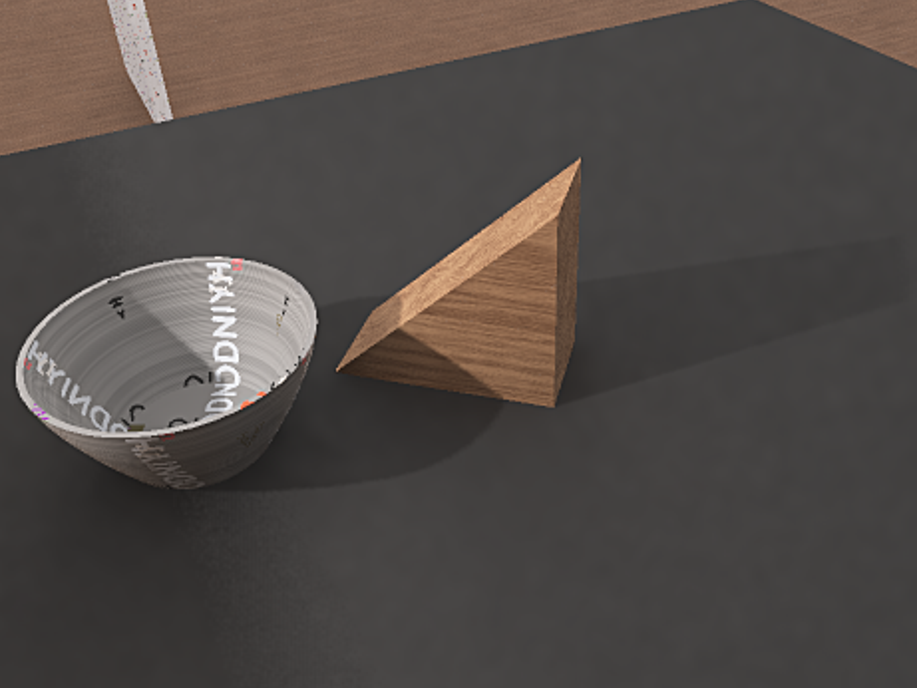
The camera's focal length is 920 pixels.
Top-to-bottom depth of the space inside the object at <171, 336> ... 58mm
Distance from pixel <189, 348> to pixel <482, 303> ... 159mm
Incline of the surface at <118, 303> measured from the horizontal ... 71°
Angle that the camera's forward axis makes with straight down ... 51°
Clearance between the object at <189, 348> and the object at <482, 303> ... 33mm
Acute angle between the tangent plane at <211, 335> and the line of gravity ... 28°
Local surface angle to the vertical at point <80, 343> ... 22°
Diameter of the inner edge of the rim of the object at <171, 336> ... 124mm
